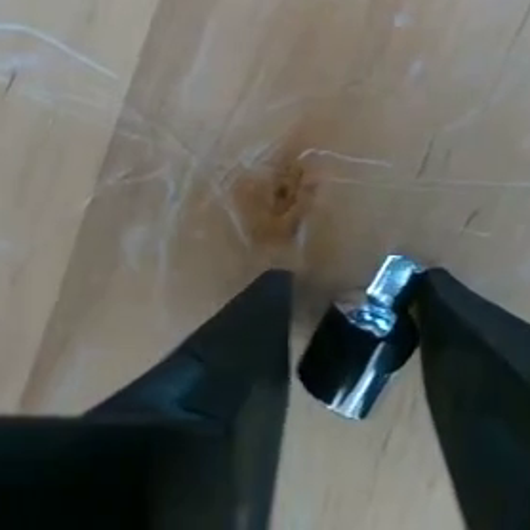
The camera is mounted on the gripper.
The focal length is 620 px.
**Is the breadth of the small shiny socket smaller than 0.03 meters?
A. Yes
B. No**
A. Yes

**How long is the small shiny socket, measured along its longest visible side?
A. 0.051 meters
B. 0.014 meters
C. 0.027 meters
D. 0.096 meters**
C. 0.027 meters

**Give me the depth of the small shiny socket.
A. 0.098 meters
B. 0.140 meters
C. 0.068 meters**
A. 0.098 meters

